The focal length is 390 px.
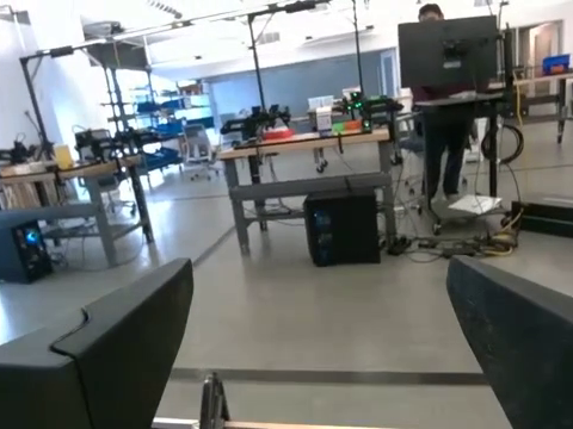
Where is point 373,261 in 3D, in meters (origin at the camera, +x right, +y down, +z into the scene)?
(0.604, 0.328, 2.697)

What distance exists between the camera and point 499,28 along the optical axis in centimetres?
268.1

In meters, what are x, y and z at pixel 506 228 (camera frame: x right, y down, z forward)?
(1.647, 0.102, 2.857)

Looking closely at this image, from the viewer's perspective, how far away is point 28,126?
431.3 cm

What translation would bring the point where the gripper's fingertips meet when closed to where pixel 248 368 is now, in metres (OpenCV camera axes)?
(-0.185, 0.697, 1.688)

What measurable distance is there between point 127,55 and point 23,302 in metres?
3.165

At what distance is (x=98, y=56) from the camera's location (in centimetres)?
449.5

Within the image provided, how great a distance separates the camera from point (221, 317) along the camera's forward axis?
7.460ft

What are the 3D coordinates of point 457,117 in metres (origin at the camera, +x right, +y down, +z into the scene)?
(1.258, -0.714, 2.812)

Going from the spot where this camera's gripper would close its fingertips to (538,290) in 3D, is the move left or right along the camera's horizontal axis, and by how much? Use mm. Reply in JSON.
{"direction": "right", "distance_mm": 41}

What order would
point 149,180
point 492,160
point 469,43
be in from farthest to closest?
point 149,180 → point 492,160 → point 469,43

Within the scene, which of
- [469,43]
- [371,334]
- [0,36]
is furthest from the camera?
[0,36]

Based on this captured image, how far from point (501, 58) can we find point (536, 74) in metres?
3.223

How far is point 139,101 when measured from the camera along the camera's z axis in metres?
5.008

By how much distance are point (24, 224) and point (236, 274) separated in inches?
73.53

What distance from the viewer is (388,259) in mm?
2727

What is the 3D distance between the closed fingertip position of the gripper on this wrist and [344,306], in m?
2.170

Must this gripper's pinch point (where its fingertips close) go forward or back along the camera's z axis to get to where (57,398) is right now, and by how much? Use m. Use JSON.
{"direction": "back", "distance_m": 0.055}

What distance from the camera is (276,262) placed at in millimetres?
2922

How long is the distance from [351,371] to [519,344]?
1.738 meters

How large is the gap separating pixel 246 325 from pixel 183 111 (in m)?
3.977

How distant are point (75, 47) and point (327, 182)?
3207 millimetres

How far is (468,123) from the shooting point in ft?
10.624

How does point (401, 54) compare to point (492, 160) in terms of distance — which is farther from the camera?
point (492, 160)

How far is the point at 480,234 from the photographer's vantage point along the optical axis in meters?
2.938

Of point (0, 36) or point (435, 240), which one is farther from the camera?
point (0, 36)
